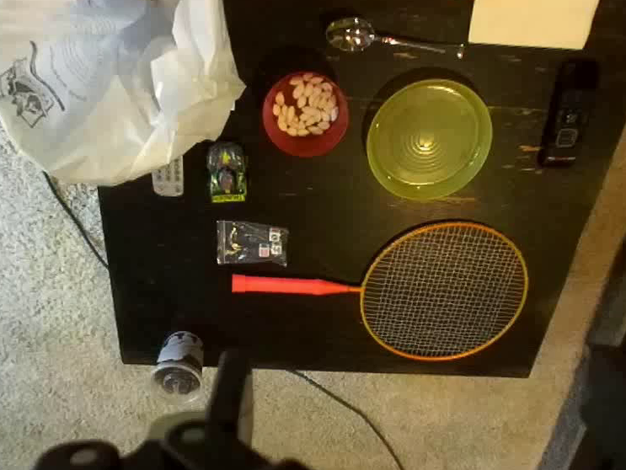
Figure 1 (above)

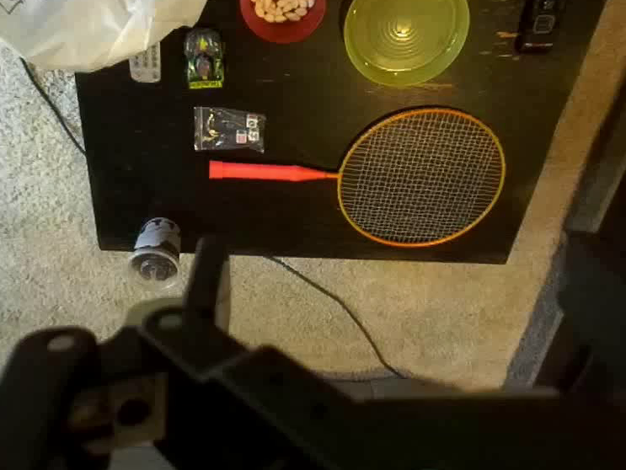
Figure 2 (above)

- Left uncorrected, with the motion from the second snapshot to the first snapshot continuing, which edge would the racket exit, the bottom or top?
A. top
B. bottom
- B. bottom
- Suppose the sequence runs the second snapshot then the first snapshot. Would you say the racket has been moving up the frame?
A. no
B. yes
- A. no
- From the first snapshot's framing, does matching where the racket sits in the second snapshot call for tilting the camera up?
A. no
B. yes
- A. no
